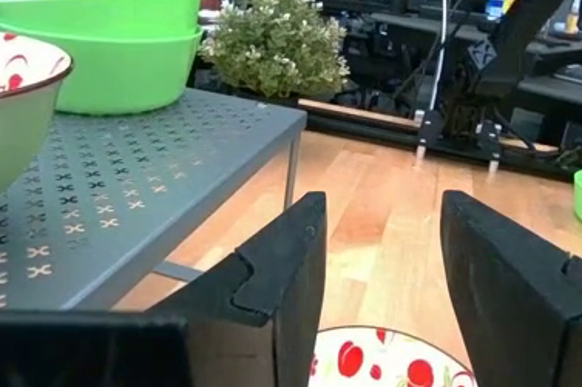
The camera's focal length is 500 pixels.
(1) how far forward must the claw go to be level with the bright green bowl at pixel (142,16)
In cm, please. Digits only.
Solution: 20.4
(2) You're looking through the wrist camera. How would you move to aim straight at the bright green bowl at pixel (142,16), in cm? Digits only. Positive means right and down.
Solution: -12.2, -1.8
